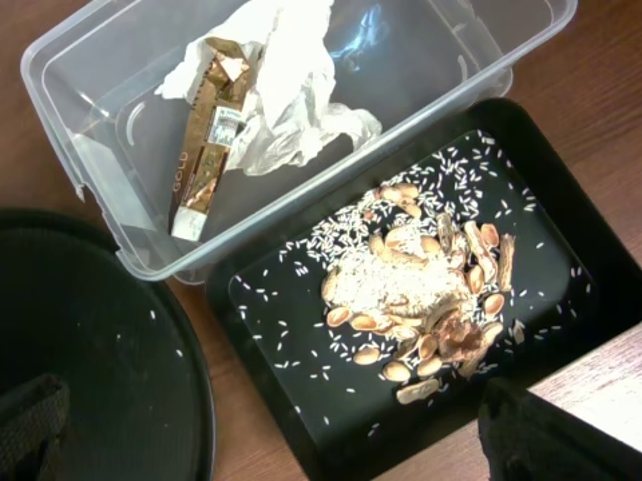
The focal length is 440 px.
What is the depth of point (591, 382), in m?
0.323
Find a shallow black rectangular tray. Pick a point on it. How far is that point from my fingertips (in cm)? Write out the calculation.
Where the fingertips would meet: pixel (271, 399), depth: about 9.5 cm
Shallow black rectangular tray: pixel (353, 433), depth: about 33.7 cm
Forward = object depth - fingertip depth = 33.7 - 9.5 = 24.2 cm
Right of the fingertips: about 6.4 cm
Down from the fingertips: about 11.6 cm
Straight-line distance = sqrt(forward^2 + right^2 + down^2) = sqrt(24.2^2 + 6.4^2 + 11.6^2) = 27.6 cm
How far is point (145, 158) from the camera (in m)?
0.377
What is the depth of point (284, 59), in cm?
34.3
